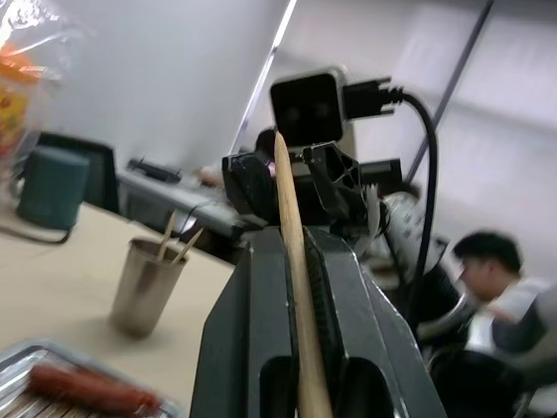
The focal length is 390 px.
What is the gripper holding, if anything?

The gripper is holding a pointed wooden stick.

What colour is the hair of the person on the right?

The person's hair is black.

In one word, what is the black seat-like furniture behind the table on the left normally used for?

Sitting

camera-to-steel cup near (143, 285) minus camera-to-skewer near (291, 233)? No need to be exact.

Something like 291 mm.

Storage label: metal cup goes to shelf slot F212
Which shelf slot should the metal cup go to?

Shelf slot F212

